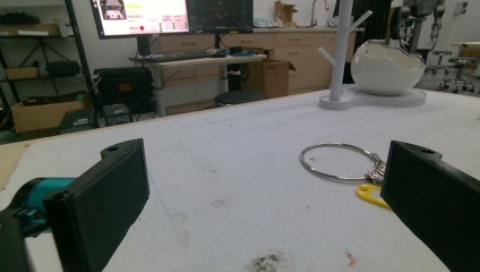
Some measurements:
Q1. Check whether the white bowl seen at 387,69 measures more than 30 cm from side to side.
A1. no

